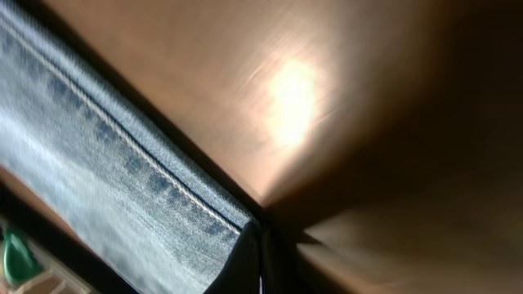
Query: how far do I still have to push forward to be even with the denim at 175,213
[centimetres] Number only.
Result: 1.6
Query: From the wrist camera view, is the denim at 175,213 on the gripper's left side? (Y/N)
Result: Y
